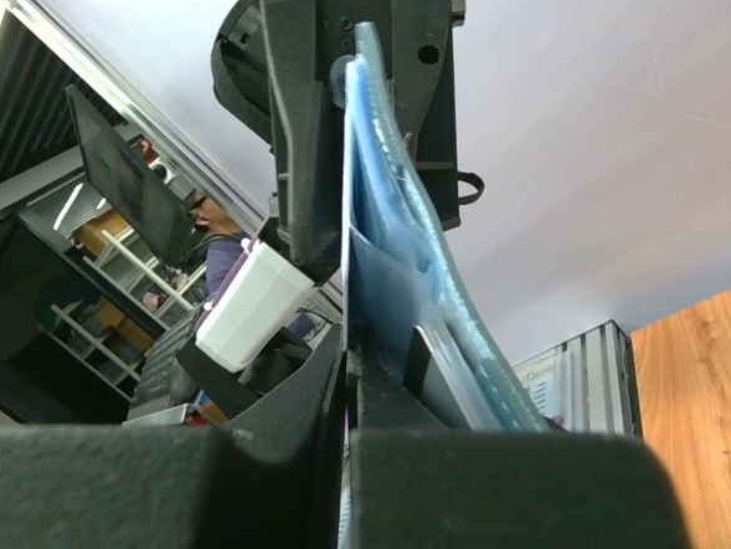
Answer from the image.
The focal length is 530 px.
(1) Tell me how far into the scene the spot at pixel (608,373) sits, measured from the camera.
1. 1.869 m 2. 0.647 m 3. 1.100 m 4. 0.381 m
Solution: 2. 0.647 m
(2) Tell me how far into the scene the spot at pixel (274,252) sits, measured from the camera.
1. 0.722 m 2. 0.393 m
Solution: 2. 0.393 m
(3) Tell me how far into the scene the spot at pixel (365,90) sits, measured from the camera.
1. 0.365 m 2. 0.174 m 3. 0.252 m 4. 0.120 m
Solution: 4. 0.120 m
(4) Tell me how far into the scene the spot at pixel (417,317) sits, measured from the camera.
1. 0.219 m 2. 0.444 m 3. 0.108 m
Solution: 3. 0.108 m
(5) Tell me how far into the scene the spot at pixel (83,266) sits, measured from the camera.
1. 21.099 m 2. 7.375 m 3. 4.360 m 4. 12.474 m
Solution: 3. 4.360 m
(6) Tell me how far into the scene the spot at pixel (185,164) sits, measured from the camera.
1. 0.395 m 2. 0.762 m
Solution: 2. 0.762 m
